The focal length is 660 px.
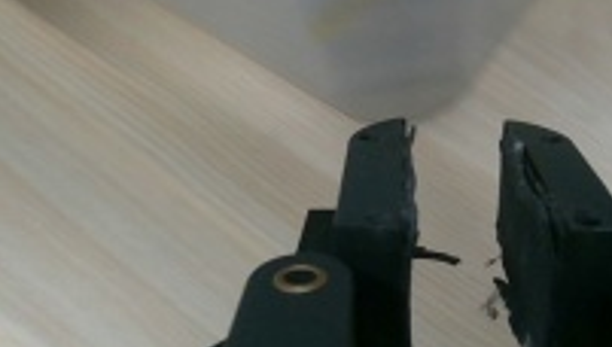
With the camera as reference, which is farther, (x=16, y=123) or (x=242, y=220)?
(x=16, y=123)

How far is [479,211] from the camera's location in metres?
0.187

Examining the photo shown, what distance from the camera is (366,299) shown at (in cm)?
8.0

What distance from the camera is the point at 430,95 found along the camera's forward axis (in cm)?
20.3

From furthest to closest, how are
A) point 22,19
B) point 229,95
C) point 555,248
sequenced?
point 22,19 > point 229,95 > point 555,248

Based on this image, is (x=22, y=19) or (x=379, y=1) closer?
(x=379, y=1)

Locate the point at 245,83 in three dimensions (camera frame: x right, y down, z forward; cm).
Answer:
(-1.9, -2.9, 21.7)

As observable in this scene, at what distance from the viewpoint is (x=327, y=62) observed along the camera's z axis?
0.214 m

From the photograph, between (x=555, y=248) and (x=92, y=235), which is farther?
(x=92, y=235)

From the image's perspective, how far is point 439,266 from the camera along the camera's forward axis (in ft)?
0.603

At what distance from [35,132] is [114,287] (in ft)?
0.199

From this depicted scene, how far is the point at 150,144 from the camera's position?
0.705ft

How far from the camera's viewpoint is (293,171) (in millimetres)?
202

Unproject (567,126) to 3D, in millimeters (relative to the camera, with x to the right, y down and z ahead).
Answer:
(79, -14, 192)

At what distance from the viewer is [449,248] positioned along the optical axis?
0.185 metres

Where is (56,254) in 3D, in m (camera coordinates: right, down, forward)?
(-0.072, 0.023, 0.206)

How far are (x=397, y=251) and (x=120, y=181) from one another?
15.0 centimetres

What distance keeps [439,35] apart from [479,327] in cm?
9.3

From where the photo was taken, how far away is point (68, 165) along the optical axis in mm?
217

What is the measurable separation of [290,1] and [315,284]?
168mm

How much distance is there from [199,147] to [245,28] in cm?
4.4

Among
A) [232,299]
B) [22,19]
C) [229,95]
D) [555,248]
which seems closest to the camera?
[555,248]
